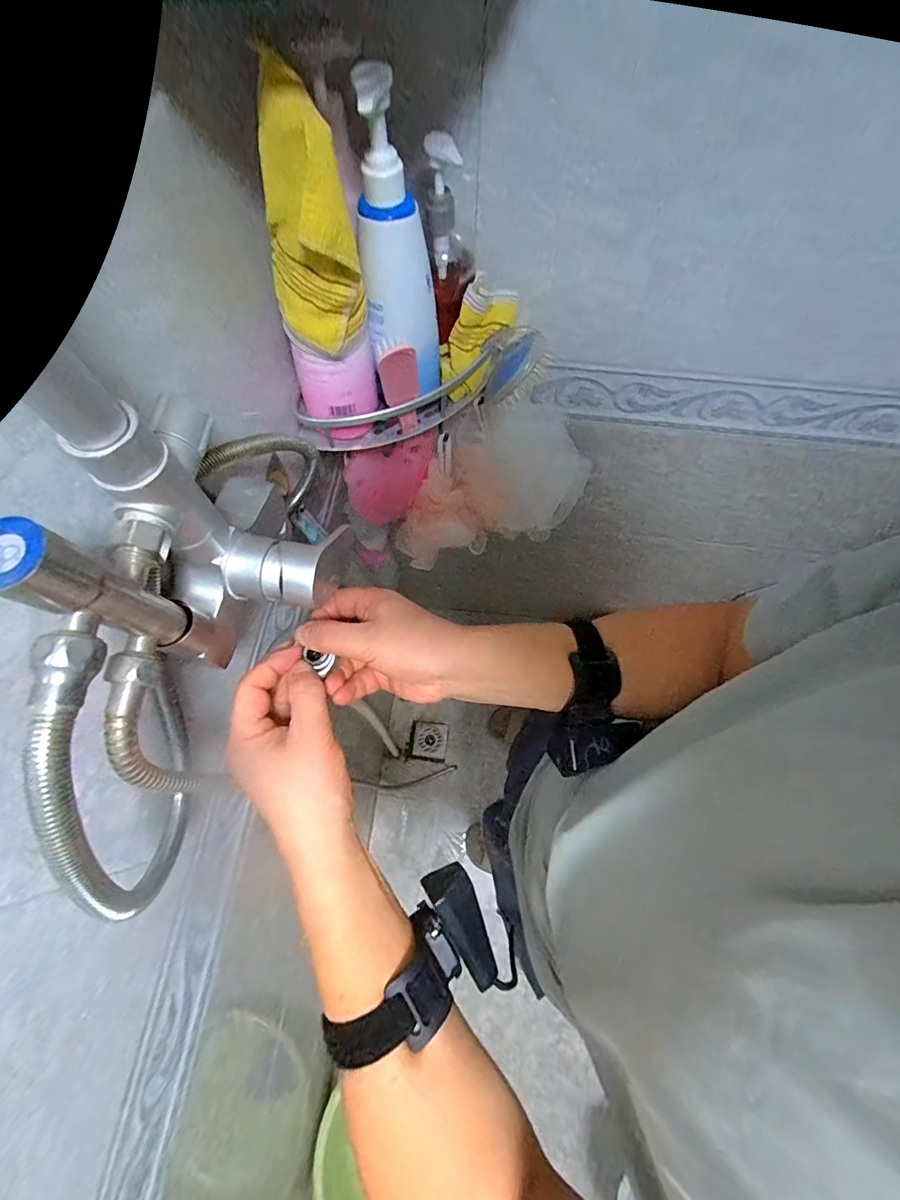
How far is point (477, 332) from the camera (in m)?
0.42
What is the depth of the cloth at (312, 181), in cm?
30.3
